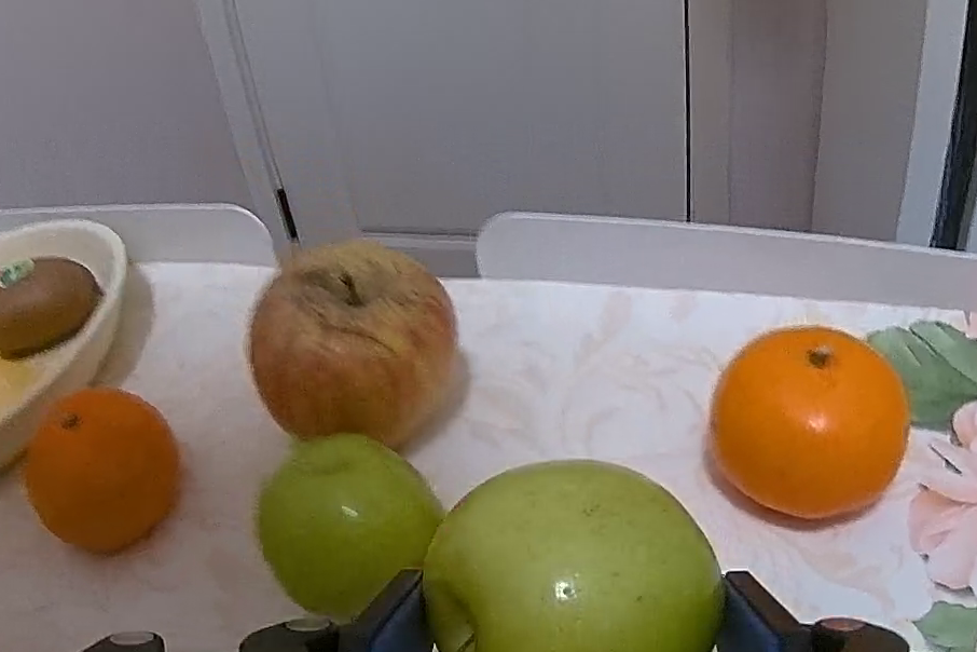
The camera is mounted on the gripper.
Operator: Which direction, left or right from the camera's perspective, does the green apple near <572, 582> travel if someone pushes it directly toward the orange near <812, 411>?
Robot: right
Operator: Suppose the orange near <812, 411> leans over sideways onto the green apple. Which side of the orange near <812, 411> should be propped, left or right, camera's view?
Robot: left
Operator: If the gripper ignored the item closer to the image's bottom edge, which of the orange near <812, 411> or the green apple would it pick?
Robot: the orange
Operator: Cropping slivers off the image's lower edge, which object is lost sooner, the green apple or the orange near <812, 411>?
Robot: the green apple
